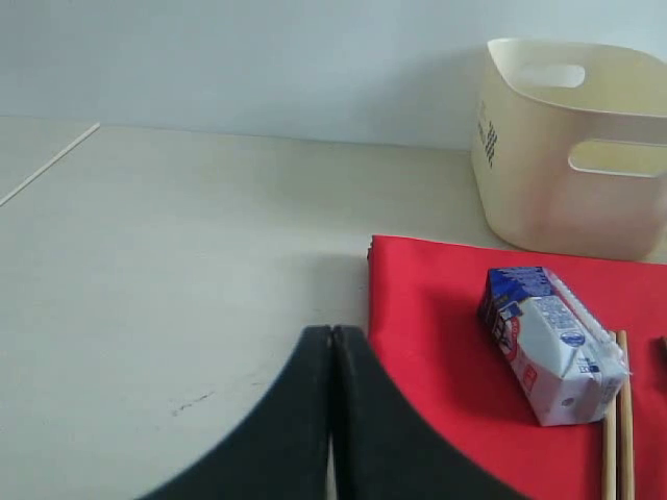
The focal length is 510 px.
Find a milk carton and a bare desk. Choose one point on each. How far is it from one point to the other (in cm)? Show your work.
Milk carton: pixel (549, 343), depth ≈ 31.4 cm
Bare desk: pixel (188, 240), depth ≈ 48.2 cm
Gap across the image ≈ 27.3 cm
Depth gap = 48.2 - 31.4 = 16.8 cm
Straight-line distance = √(gap across the image² + depth gap²) = √(27.3² + 16.8²) = 32.1 cm
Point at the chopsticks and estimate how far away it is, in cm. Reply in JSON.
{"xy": [626, 438], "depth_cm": 30.7}
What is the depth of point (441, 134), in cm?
67.1
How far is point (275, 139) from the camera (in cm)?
68.7
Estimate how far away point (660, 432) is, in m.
0.316
